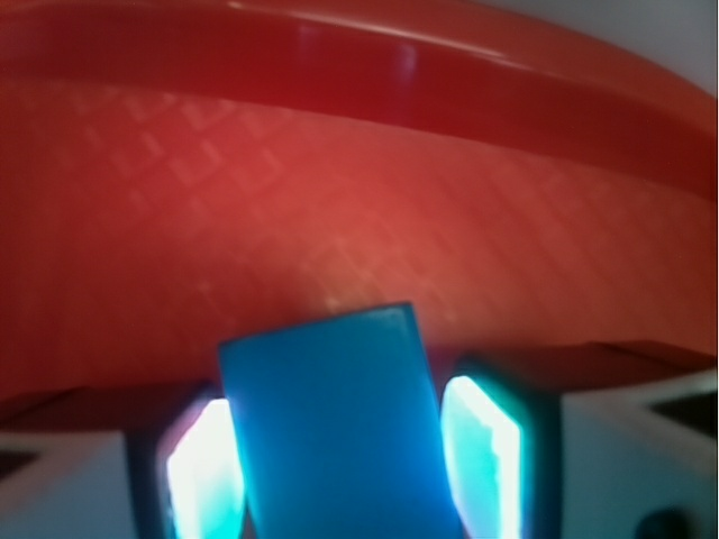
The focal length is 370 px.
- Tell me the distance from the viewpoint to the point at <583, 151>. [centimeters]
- 8.0 cm
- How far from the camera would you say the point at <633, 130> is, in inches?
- 3.0 in
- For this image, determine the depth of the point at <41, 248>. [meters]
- 0.064 m
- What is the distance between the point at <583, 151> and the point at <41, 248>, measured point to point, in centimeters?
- 11.4 cm
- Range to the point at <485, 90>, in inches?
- 2.9 in
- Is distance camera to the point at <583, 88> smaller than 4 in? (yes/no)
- yes
